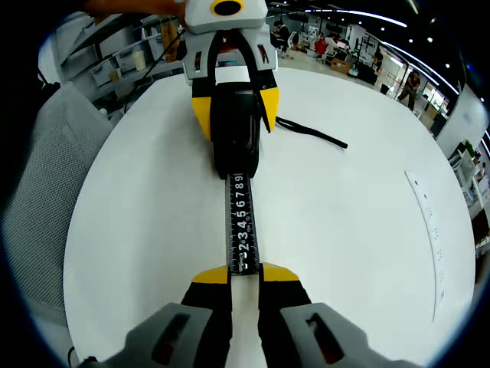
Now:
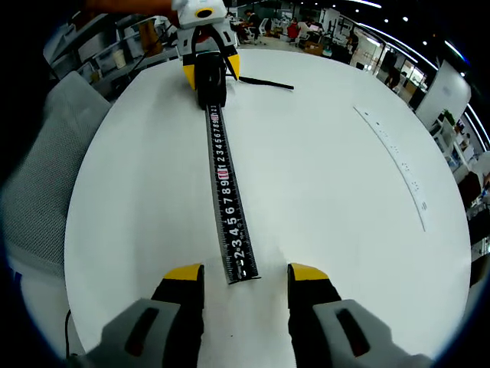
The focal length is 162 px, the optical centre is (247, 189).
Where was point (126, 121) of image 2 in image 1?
[121, 166]
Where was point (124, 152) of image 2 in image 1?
[115, 225]
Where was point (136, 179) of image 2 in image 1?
[132, 281]
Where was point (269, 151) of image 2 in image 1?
[311, 276]
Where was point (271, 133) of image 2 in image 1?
[318, 243]
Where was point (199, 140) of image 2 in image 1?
[214, 245]
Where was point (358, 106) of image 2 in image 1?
[409, 169]
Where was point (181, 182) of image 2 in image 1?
hidden
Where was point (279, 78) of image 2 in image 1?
[326, 122]
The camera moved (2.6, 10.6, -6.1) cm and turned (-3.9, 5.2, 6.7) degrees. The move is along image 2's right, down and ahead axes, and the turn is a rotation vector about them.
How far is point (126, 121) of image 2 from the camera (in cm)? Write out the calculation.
Same point in image 1: (121, 166)
Lens distortion: too large to triangulate
Estimated depth ≈ 22.4 cm
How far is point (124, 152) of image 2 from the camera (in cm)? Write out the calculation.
Same point in image 1: (115, 225)
Lens distortion: too large to triangulate
Estimated depth ≈ 18.6 cm
